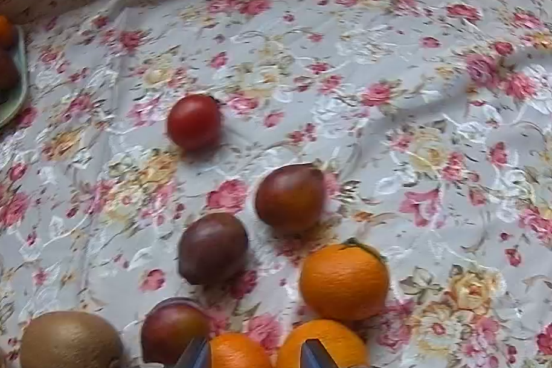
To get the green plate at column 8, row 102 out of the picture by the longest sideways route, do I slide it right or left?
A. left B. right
B
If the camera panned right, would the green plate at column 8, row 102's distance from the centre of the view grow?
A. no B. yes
B
